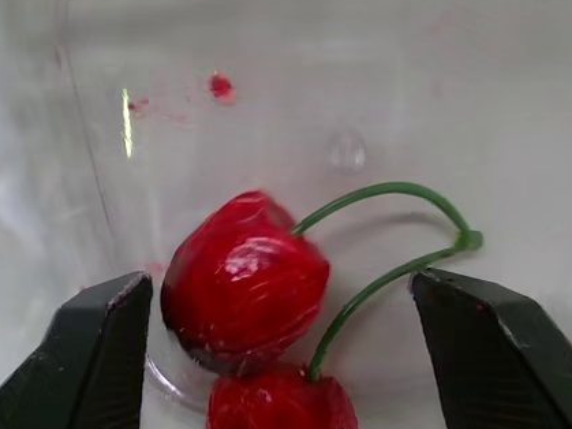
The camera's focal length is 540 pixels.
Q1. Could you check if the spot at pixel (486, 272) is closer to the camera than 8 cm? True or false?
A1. false

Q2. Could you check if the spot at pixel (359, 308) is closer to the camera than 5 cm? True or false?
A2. false

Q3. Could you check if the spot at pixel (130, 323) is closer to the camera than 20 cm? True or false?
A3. true

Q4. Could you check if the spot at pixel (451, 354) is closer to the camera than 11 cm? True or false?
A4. true

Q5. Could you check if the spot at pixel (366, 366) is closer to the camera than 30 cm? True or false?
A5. true

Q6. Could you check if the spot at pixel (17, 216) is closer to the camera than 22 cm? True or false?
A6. true

